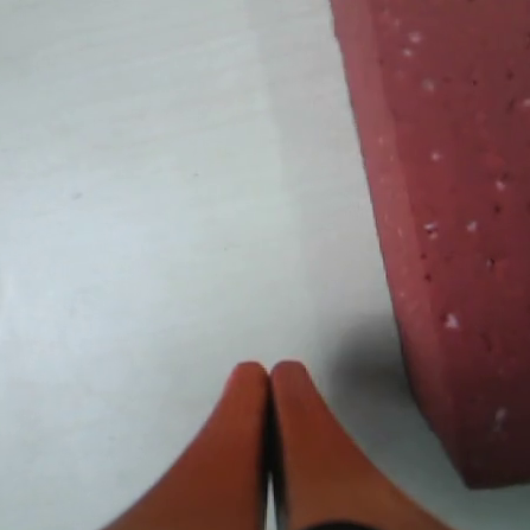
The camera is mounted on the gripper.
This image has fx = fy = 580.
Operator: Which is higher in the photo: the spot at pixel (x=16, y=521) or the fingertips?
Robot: The fingertips.
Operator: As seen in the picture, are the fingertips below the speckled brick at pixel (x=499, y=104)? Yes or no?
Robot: Yes.
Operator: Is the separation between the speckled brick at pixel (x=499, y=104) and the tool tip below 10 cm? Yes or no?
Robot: Yes.
